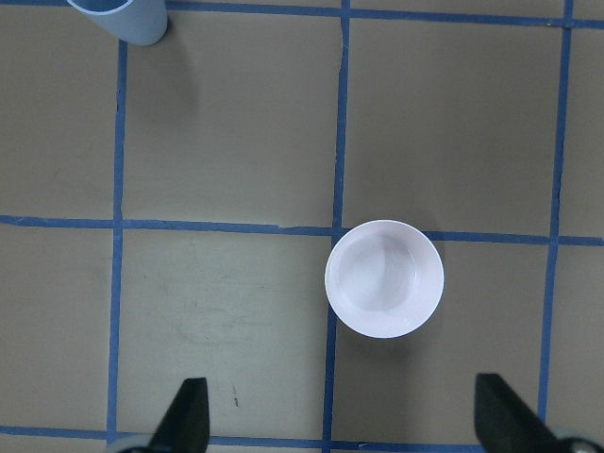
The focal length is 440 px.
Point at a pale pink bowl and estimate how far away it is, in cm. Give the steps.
Position in the image: (384, 279)
Opposite edges: (325, 279), (444, 279)
Apparent span = 444 - 325 = 119 px
Physical span ~ 11.8 cm
Depth = focal length * physical span / apparent span = 440 * 11.8 / 119 = 43.6 cm
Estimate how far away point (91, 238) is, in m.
0.474
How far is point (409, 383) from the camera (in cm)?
48.2
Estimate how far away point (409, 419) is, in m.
0.483
